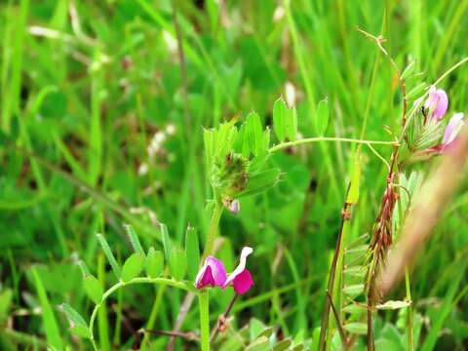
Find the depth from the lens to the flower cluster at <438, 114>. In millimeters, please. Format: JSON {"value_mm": 415}
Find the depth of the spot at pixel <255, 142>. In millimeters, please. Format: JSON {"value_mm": 425}
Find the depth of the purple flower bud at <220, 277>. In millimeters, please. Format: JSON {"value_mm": 411}
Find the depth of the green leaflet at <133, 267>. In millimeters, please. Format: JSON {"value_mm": 426}
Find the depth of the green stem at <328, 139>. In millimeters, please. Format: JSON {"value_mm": 419}
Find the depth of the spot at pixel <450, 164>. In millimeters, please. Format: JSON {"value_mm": 285}
